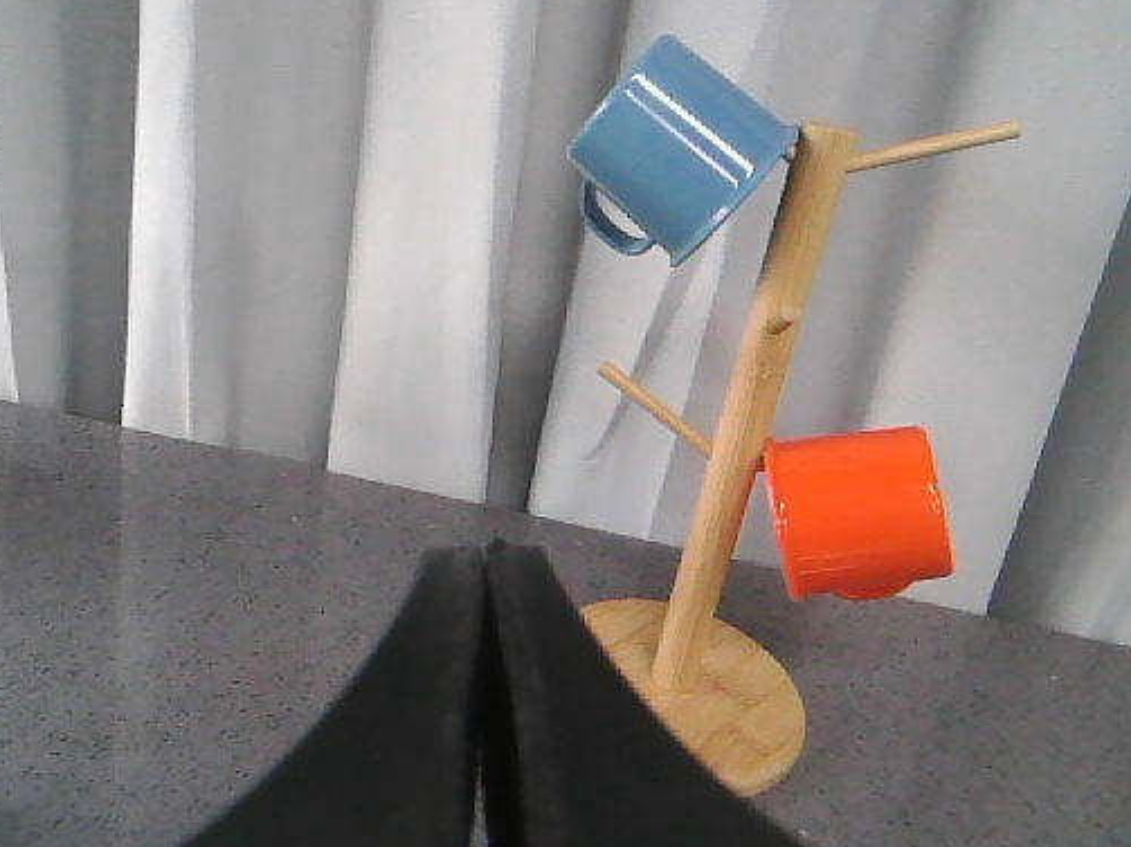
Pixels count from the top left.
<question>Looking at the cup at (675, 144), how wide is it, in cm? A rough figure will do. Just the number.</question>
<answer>7</answer>
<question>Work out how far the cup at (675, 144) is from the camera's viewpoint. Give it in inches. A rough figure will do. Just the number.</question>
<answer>17</answer>
